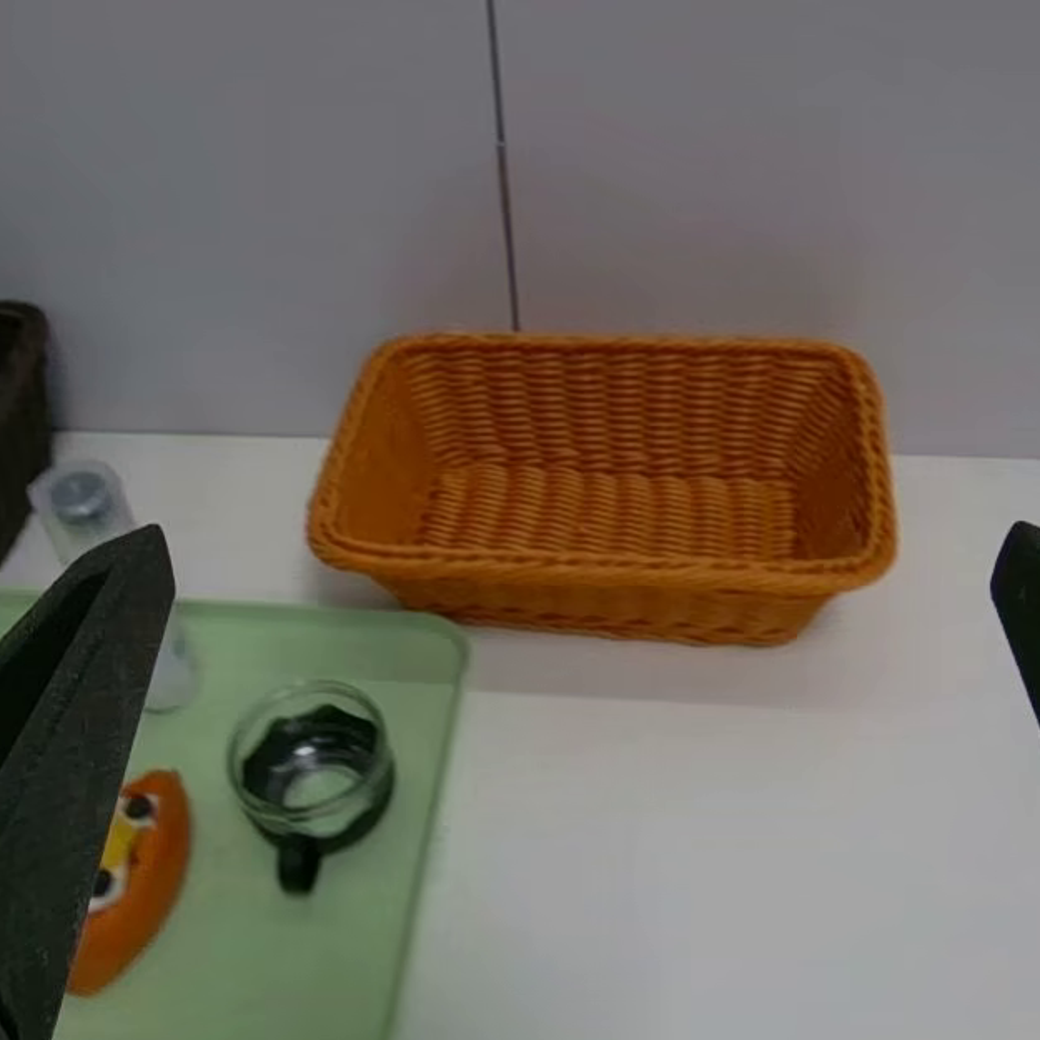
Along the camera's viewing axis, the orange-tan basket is 0.673 metres out.
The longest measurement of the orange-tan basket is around 0.291 metres.
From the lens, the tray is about 0.471 metres away.
